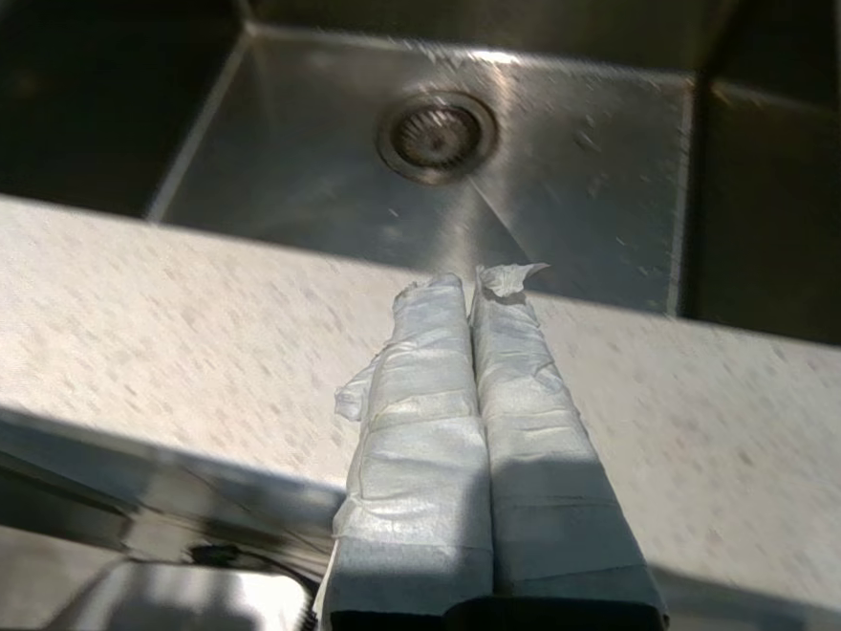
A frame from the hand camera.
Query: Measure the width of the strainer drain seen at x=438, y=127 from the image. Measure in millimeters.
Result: Around 114 mm across.
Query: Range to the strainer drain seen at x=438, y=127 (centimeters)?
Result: 60.4 cm, roughly.
